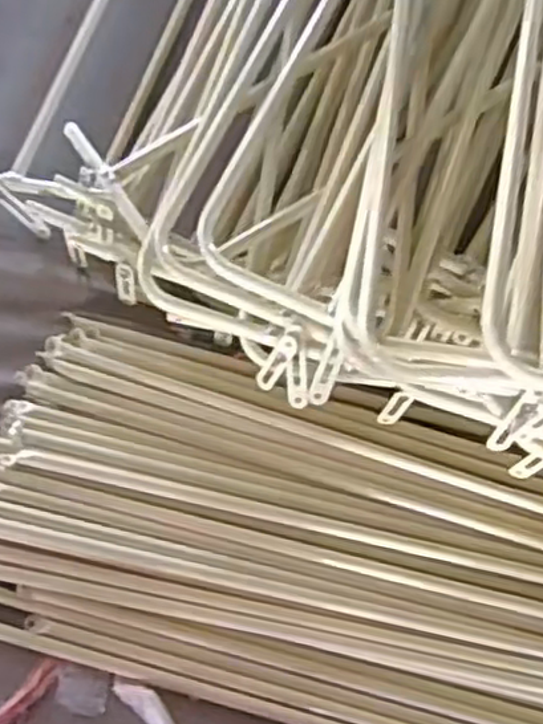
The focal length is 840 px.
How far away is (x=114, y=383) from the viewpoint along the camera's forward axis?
773mm

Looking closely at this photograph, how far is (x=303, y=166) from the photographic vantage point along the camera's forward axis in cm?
83.4

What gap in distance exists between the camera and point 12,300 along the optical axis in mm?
807

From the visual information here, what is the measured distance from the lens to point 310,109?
33.60 inches

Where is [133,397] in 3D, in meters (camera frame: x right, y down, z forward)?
(-0.130, 0.035, 0.776)

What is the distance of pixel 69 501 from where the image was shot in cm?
72.7

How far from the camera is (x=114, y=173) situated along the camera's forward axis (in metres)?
0.768

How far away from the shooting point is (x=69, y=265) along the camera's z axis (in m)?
0.835

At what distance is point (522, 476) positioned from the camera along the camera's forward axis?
70.1cm

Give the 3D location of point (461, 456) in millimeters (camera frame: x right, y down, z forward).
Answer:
(164, 86, 745)

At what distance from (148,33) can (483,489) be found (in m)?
0.621

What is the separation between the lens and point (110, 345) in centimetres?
78.3

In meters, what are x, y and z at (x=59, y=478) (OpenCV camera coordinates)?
(-0.190, 0.105, 0.727)
